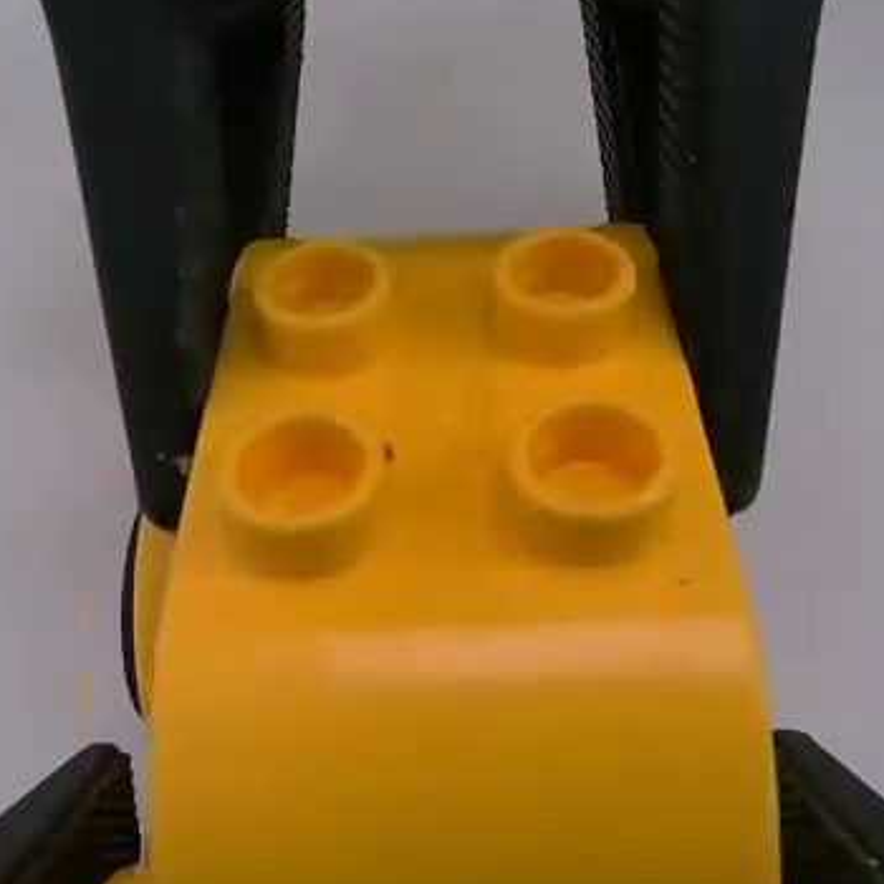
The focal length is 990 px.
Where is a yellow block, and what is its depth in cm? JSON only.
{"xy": [463, 789], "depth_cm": 5.2}
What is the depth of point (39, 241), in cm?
17.9
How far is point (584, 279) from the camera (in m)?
0.070
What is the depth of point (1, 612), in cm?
12.8
